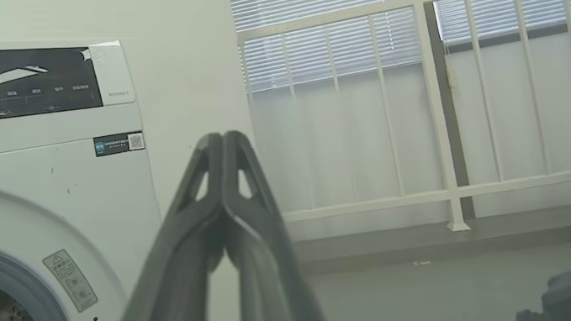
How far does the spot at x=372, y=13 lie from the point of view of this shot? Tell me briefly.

Maybe 171 cm.

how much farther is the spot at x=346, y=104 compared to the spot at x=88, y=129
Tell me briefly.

It's 132 cm farther away.

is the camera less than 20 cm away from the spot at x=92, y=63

no

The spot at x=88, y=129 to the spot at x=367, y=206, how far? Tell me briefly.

Best guess: 153 cm.

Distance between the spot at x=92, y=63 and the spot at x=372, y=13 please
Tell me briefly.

It comes to 144 cm.

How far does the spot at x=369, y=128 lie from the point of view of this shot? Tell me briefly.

The spot at x=369, y=128 sits about 182 cm away.

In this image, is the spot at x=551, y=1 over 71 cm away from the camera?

yes

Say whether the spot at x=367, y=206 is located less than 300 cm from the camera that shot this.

yes

